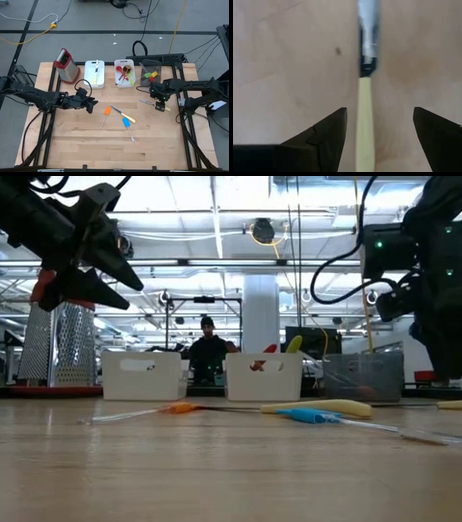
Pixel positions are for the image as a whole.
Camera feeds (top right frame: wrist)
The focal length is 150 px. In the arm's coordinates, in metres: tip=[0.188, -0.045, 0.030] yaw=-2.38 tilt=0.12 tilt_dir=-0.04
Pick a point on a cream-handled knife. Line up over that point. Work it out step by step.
Cream-handled knife: pixel (365, 114)
Where the gripper would land: (379, 95)
Gap right in the image ~ -0.013 m
Gap up in the image ~ -0.019 m
Image right, in the arm's axes = (cos(yaw), sin(yaw)) = (cos(-2.38), sin(-2.38)) = (-0.724, -0.690)
Image up, in the arm's axes = (-sin(yaw), cos(yaw)) = (0.690, -0.724)
Move = gap right * image right + gap up * image up = -0.013 * (-0.724, -0.690) + (-0.019) * (0.690, -0.724) = (-0.004, 0.023) m
Goal = tip + move = (0.188, -0.045) + (-0.004, 0.023) = (0.184, -0.022) m
Distance to move = sqrt((-0.004)**2 + 0.023**2) = 0.023 m
Lined up before moving (within 0.02 m)? 0.023 >= 0.02, so no
